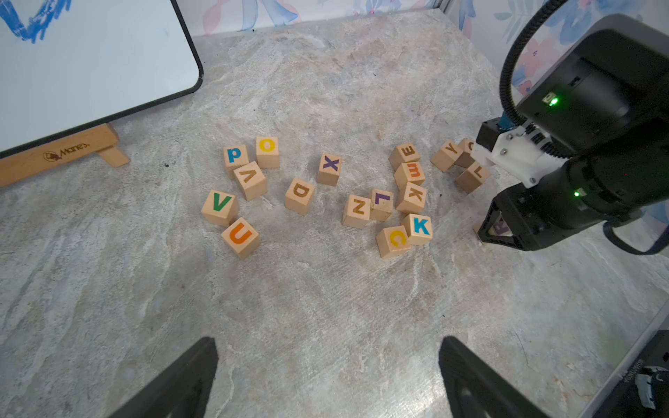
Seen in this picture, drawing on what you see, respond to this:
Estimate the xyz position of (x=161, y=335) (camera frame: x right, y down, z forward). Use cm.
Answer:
(-17.0, 11.6, 23.6)

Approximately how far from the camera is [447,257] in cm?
32.6

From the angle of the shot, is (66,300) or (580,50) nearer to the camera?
(580,50)

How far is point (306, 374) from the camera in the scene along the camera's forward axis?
9.61 inches

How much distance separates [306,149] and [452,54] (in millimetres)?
439

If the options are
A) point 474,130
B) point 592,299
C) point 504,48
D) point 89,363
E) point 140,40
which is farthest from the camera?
point 504,48

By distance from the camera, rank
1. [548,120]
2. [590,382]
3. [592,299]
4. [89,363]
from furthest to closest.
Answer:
1. [592,299]
2. [590,382]
3. [89,363]
4. [548,120]

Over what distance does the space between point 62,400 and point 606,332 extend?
63.1 cm

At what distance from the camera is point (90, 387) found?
21.2 centimetres

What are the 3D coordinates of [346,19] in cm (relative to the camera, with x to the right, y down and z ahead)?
(3.8, -41.8, 54.0)

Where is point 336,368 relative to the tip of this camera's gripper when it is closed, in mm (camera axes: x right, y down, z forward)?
(7, 106, 156)

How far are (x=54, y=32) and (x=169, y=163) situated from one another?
0.140 m

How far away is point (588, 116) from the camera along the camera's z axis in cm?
17.0

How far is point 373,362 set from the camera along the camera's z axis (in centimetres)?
25.9

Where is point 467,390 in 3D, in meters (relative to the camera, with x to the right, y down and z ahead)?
(0.045, 0.055, 0.076)

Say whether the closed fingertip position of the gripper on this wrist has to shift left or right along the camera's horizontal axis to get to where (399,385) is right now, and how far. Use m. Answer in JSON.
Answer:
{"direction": "right", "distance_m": 0.076}

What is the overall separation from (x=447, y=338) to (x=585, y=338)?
0.390 metres

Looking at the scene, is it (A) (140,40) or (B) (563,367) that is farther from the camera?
(B) (563,367)

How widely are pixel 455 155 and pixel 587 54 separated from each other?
208 millimetres

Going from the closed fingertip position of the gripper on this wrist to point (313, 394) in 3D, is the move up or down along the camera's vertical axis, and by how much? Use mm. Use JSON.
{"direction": "down", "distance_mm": 123}

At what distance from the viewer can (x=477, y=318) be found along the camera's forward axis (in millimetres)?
299

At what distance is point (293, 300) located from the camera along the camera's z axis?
0.270 m

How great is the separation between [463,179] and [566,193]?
159 millimetres

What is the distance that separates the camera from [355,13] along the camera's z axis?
1.818 feet

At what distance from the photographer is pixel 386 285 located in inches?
11.66

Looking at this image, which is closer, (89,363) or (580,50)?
(580,50)

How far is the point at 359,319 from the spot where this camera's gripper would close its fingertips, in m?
0.194
